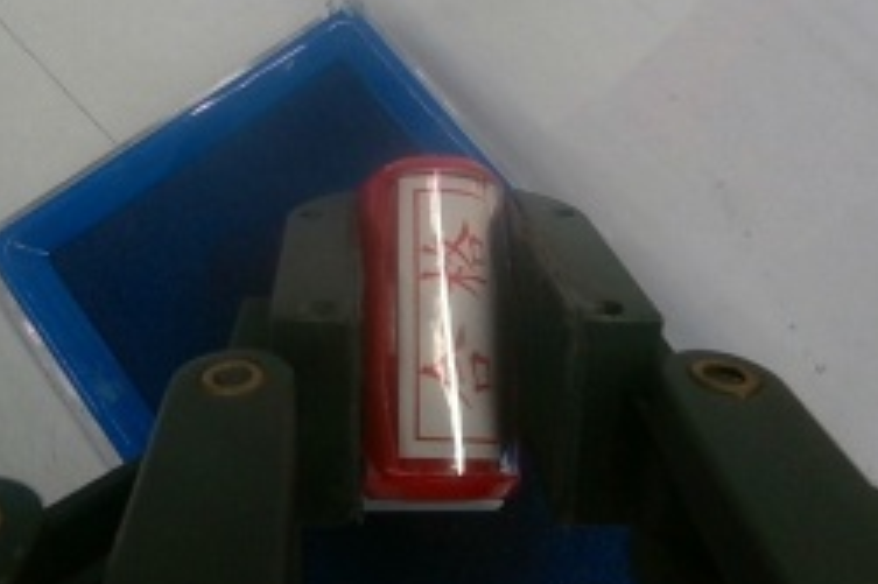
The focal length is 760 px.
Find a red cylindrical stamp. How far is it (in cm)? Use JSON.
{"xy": [432, 197], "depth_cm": 9.4}
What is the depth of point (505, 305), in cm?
9.1
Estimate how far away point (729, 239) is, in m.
0.158
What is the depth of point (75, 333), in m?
0.129
